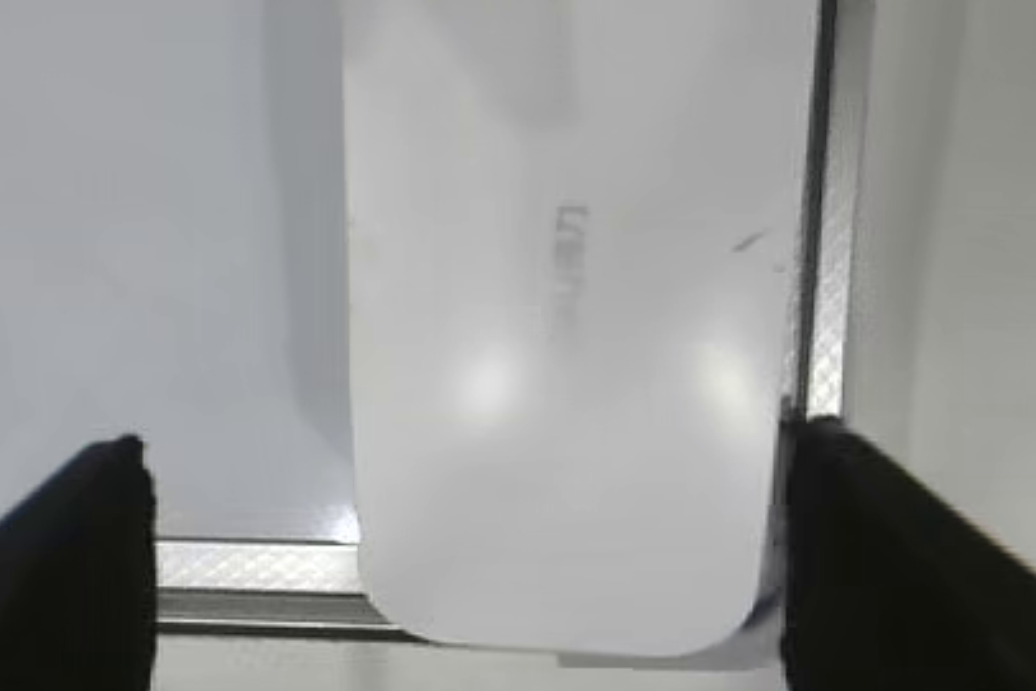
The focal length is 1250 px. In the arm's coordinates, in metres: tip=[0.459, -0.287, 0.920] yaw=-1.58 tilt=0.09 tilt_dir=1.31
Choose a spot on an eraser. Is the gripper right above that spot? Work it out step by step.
Eraser: at (572, 200)
Going straight down, the gripper lands at: (491, 285)
Error right in the picture ≈ 0.010 m
Error up in the picture ≈ 0.013 m
Picture right, in the arm's axes = (cos(yaw), sin(yaw)) = (cos(-1.58), sin(-1.58)) = (-0.009, -1.000)
Picture up, in the arm's axes = (-sin(yaw), cos(yaw)) = (1.000, -0.009)
Move = error right · picture right + error up · picture up = 0.010 · (-0.009, -1.000) + 0.013 · (1.000, -0.009) = (0.013, -0.010) m
New position = tip + move = (0.459, -0.287) + (0.013, -0.010) = (0.472, -0.297) m
Length of the move = √(0.013² + (-0.010)²) = 0.016 m
Lined up (within 0.02 m)? 0.016 < 0.02, so yes
